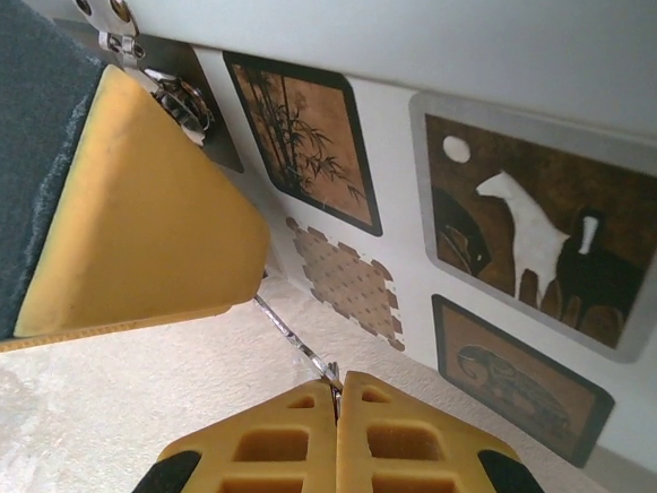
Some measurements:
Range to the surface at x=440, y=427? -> Roughly 7.1 centimetres from the viewpoint.
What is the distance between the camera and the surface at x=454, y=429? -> Its depth is about 7.1 centimetres.
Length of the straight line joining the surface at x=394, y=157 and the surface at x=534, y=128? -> Somewhere around 1.8 centimetres.
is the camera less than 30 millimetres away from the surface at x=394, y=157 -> nope
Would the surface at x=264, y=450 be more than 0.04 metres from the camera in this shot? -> yep
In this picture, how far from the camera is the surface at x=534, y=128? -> 3.8 centimetres, roughly.
